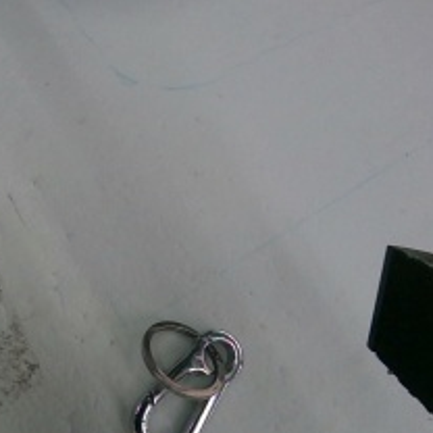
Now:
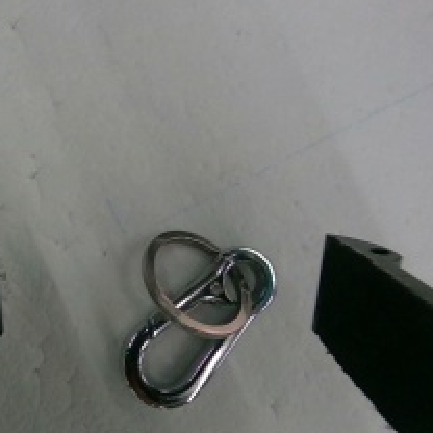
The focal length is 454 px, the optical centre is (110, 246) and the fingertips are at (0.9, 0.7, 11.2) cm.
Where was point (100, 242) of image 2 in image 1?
[108, 334]
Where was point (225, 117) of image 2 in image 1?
[192, 234]
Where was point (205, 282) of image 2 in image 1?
[189, 359]
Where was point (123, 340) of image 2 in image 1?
[132, 408]
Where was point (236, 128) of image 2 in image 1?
[200, 241]
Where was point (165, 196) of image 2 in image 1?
[153, 296]
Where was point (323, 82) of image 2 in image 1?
[260, 203]
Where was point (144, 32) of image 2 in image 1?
[128, 179]
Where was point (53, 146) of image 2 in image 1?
[68, 265]
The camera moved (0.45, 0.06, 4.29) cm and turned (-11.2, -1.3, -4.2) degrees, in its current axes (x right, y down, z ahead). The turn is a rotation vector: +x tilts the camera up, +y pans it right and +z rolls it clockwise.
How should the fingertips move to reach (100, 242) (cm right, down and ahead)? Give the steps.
Match in image 1: (108, 334)
Lens distortion: small
Corrected for the turn = (108, 334) rotated by (11.2, 1.3, 4.2) degrees = (115, 244)
Parallax in x = 115 − 100 = 15 px
Pixels from centre = 115 − 110 = 5 px
Depth = (focal length × move right − pixels from centre × move ahead) / parallax = (454 × 0.45 − 5 × 4.29) / 15 = (204.3 − 21.45) / 15 = 182.85 / 15 = 12.2 cm
Right of the camera = (x − centre x) × depth / focal length = (100 − 110) × 12.2 / 454 = -0.3 cm
Down from the camera = (y − centre y) × depth / focal length = (242 − 246) × 12.2 / 454 = -0.1 cm
Offset = (right, down, depth) − fingertips = (-0.3, -0.1, 12.2) − (0.9, 0.7, 11.2) = (-1.2, -0.8, 1.0) cm
Between the fingers? maybe
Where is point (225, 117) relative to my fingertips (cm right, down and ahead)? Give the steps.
Match in image 1: (192, 234)
Lens distortion: small
Corrected for the turn = (192, 234) rotated by (11.2, 1.3, 4.2) degrees = (209, 150)
Parallax in y = 150 − 117 = 33 px
Pixels from centre = 150 − 246 = -96 px
Depth = (focal length × move down − pixels from centre × move ahead) / parallax = (454 × 0.06 − (-96) × 4.29) / 33 = (27.24 − (-411.84)) / 33 = 439.08 / 33 = 13.3 cm
Right of the camera = (x − centre x) × depth / focal length = (225 − 110) × 13.3 / 454 = 3.4 cm
Down from the camera = (y − centre y) × depth / focal length = (117 − 246) × 13.3 / 454 = -3.8 cm
Offset = (right, down, depth) − fingertips = (3.4, -3.8, 13.3) − (0.9, 0.7, 11.2) = (2.5, -4.5, 2.1) cm
Between the fingers? no
